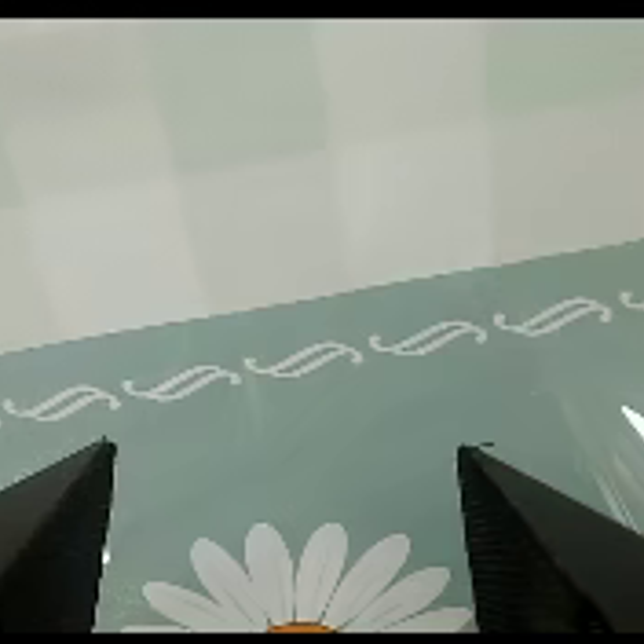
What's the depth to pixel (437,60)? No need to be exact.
Around 21 centimetres
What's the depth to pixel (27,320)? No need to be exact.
Around 23 centimetres
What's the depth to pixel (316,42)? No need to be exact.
Around 20 centimetres
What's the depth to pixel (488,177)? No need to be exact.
Around 22 centimetres
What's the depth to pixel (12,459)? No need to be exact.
Around 25 centimetres
